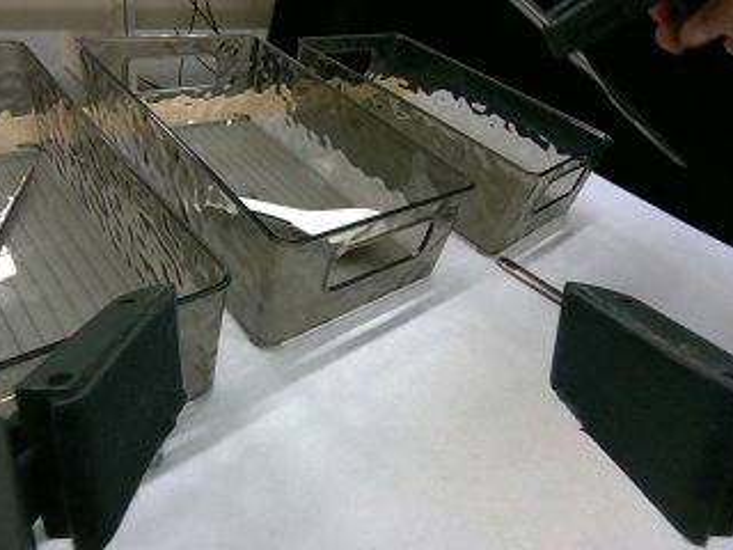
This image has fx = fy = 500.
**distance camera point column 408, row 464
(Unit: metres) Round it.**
0.24 metres or so.

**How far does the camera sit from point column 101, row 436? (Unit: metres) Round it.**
The depth is 0.06 metres.

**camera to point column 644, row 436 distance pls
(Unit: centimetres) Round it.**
The depth is 8 centimetres.

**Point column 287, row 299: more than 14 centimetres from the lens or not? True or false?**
true

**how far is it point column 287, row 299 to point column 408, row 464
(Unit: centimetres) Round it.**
About 10 centimetres.

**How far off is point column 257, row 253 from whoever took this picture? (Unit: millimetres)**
Estimated at 239 millimetres.

